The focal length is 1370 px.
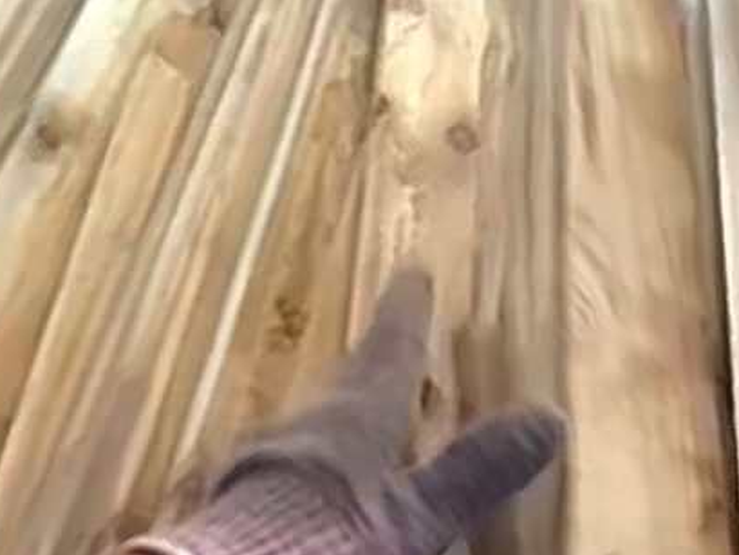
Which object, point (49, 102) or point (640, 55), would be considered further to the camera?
point (49, 102)

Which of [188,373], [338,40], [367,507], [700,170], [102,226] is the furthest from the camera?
[338,40]

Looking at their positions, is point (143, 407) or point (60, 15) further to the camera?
point (60, 15)

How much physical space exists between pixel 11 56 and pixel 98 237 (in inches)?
5.50

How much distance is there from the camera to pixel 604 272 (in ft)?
1.818

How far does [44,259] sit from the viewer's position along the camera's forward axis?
2.388ft

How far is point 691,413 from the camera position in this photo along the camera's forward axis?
0.518 m

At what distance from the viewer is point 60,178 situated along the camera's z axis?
2.546ft

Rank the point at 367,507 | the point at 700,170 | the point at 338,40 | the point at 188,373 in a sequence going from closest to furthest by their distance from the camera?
the point at 367,507 < the point at 700,170 < the point at 188,373 < the point at 338,40

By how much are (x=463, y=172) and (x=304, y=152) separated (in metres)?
0.092

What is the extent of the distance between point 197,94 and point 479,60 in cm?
17.6

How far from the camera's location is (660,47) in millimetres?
653

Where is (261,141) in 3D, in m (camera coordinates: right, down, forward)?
(-0.060, -0.076, 0.780)

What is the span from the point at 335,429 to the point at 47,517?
0.596 ft

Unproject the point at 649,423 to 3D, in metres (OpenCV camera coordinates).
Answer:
(0.106, 0.056, 0.511)

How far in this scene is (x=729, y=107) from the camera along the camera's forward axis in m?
0.591

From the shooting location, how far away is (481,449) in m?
0.483

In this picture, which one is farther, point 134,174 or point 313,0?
point 313,0

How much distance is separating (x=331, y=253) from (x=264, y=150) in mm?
78

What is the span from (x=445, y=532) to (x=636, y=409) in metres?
0.091

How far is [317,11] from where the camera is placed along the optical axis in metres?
0.858

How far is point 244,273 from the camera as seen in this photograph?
0.711 metres

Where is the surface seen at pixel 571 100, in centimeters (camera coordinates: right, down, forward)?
(9.2, -8.0, 61.7)
